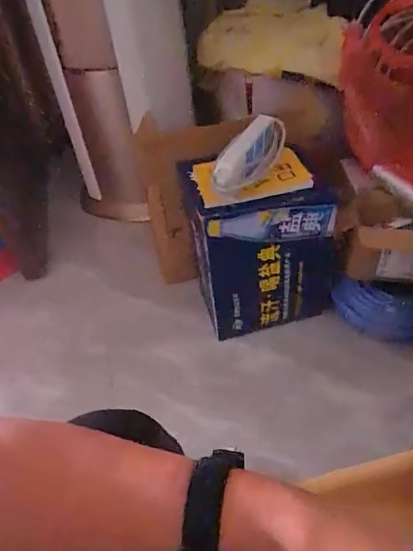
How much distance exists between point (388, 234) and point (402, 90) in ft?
1.279

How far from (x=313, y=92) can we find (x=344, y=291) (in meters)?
0.543

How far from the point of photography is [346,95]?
3.618 ft

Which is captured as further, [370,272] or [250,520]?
[370,272]

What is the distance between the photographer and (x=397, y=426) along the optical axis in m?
0.773

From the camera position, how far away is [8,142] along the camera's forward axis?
132.4cm

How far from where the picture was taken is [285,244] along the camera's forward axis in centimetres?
82.1

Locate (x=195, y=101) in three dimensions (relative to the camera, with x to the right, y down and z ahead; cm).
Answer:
(-2.7, -44.5, 115.5)

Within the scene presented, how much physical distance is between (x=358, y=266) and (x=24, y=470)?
2.503 ft

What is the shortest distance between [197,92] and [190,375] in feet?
2.268

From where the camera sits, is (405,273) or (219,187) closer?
(219,187)

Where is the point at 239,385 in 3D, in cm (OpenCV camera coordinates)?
(6.8, 22.4, 91.2)

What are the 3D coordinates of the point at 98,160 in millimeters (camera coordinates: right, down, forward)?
(-310, -332, 1311)

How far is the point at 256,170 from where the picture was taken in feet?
2.568

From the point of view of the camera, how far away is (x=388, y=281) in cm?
90.7

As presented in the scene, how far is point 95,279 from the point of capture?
120.6cm

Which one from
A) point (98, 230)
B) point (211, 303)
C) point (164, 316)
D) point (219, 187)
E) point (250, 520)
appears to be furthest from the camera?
point (98, 230)

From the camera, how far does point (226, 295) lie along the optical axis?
2.957ft

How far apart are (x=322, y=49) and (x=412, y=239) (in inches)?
20.58

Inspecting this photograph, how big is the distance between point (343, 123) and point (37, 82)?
0.821 m

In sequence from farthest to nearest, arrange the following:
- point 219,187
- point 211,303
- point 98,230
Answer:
point 98,230 > point 211,303 > point 219,187

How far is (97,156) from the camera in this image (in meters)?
1.304
